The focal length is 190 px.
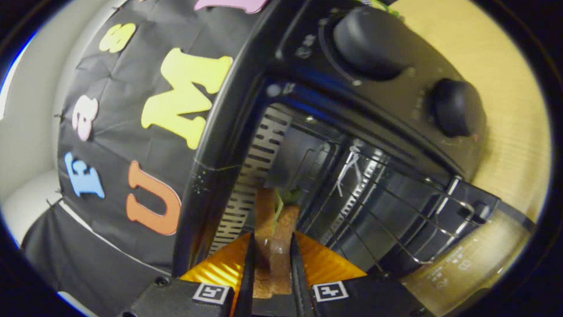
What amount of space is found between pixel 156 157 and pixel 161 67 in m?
0.385

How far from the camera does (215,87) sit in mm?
541

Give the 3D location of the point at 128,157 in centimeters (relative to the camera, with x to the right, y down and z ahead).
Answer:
(-58.0, -0.2, 53.8)

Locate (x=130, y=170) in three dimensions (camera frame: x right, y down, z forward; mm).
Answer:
(-575, 52, 550)

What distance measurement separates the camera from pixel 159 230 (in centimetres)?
57.3

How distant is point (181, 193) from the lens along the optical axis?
565mm

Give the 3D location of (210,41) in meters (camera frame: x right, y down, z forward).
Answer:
(-0.241, -0.469, 0.496)

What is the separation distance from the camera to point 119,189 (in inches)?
21.73

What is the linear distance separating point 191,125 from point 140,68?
387 millimetres

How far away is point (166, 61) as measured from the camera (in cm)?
50.3

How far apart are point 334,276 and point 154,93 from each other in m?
0.738

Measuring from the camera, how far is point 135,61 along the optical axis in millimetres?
481

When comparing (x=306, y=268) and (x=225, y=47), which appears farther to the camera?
(x=225, y=47)

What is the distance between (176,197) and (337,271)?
636 mm

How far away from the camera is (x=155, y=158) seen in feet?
1.792

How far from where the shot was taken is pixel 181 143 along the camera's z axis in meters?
0.553

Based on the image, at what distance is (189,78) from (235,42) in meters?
0.211

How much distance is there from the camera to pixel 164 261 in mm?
588

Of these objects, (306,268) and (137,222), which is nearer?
(306,268)

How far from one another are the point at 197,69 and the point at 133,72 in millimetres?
304

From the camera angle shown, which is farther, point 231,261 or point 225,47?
point 225,47
